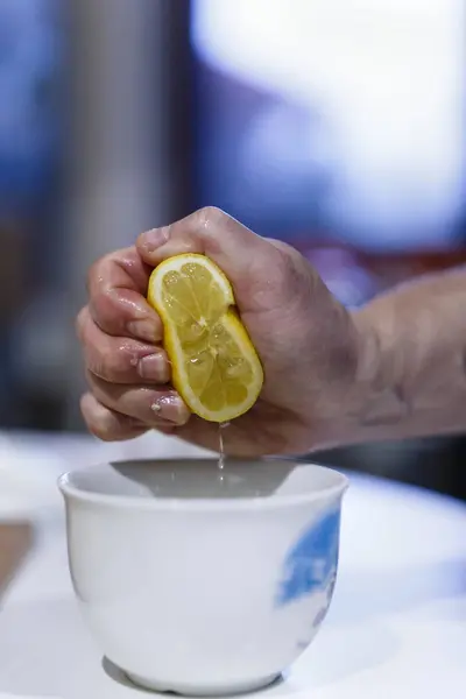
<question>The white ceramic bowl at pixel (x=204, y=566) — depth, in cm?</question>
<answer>That's 51.7 cm.</answer>
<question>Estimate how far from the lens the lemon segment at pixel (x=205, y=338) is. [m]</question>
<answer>Approximately 0.619 m.</answer>
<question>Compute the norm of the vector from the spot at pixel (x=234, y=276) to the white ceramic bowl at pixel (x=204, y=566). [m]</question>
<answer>About 0.152 m apart.</answer>
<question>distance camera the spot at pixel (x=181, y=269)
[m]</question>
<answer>Somewhere near 0.611 m.</answer>
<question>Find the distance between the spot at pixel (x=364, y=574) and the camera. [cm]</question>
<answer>Roughly 65.9 cm from the viewpoint.</answer>
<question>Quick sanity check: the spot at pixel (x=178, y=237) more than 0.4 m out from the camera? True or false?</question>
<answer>True.</answer>
